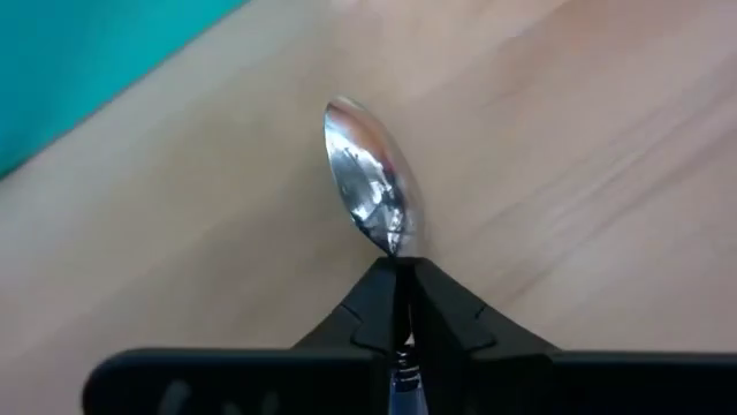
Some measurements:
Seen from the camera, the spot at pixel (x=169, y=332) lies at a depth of 11.2 cm.
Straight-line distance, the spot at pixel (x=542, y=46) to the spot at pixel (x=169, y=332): 15.2 cm.
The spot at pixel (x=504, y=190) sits 11.6 cm from the camera.
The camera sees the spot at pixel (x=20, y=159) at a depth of 12.5 cm.
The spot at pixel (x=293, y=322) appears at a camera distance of 11.1 cm.
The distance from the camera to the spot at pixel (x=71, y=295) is 11.6 cm.
